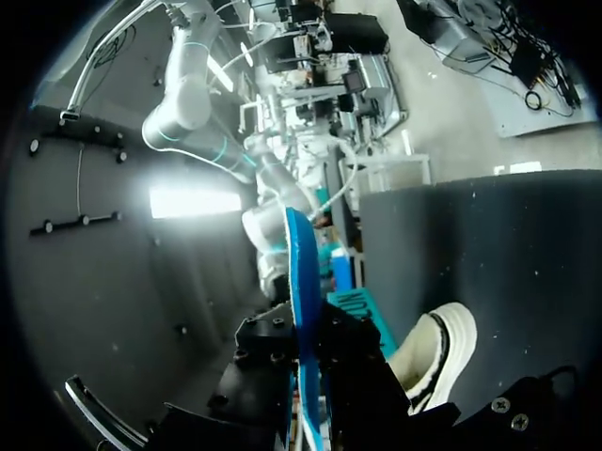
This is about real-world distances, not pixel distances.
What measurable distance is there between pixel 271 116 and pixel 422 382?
6.154 feet

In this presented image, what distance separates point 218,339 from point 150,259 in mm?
2133

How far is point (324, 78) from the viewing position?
8.955 feet

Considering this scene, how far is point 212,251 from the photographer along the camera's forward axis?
351.0cm

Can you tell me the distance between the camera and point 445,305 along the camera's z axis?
0.181 meters

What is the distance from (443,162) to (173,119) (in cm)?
142.3

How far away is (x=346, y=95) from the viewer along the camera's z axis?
1.844 meters

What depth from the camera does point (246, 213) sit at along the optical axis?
1.419 ft

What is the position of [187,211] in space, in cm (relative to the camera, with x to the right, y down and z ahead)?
(-138.5, -22.4, 202.3)

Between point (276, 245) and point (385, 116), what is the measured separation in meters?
1.863

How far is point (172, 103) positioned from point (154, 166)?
8.898 feet

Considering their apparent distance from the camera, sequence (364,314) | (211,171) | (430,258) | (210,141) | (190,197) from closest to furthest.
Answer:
1. (430,258)
2. (210,141)
3. (364,314)
4. (190,197)
5. (211,171)

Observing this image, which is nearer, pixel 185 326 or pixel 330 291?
pixel 330 291

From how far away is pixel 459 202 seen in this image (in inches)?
6.61

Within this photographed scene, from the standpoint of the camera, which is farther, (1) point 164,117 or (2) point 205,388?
(2) point 205,388

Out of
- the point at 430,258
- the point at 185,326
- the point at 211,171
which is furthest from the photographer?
the point at 211,171

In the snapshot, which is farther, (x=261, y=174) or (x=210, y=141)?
(x=261, y=174)

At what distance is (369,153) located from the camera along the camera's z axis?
104.51 inches

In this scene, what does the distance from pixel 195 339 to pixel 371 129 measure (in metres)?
4.124

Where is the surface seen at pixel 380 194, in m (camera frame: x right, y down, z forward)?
(0.183, -0.091, 0.463)

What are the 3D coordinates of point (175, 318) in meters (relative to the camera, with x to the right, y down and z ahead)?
(-1.984, 1.333, 2.320)

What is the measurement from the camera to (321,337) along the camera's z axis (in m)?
0.082

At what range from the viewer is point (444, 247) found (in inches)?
8.22
